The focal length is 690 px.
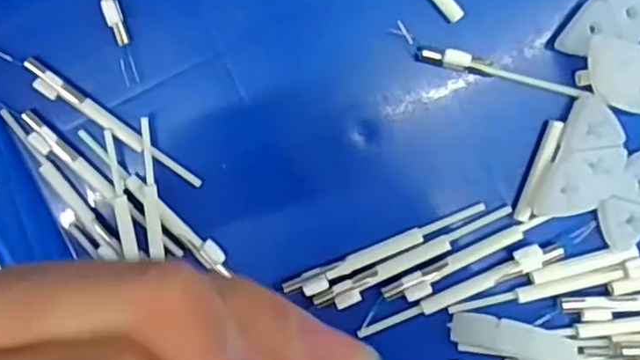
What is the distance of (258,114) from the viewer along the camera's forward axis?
228mm

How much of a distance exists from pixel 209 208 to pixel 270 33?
6.1 centimetres

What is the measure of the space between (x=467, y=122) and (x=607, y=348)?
0.085 m

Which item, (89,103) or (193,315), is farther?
(89,103)

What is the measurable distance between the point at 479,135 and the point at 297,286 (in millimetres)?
77

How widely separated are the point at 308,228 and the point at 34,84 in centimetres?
10.2

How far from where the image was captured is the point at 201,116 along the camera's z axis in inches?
8.88

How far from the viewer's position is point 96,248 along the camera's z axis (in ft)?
0.733

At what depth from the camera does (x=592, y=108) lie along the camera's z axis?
0.226 meters

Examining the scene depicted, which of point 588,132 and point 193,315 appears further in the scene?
point 588,132

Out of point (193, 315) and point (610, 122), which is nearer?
point (193, 315)

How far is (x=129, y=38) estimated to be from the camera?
0.710ft

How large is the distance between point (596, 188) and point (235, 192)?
11.3 cm

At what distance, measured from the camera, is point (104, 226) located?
8.81 inches

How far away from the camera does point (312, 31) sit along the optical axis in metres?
0.225

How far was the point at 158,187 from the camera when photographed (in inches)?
8.80

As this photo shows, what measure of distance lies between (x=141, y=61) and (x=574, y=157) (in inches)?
5.50

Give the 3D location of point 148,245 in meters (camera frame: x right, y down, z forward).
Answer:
(-0.057, 0.021, 0.223)

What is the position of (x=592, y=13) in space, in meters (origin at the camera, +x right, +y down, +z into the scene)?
(0.081, -0.051, 0.222)

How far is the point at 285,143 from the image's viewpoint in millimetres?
230

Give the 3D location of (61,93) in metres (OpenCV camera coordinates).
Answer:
(-0.085, -0.028, 0.216)
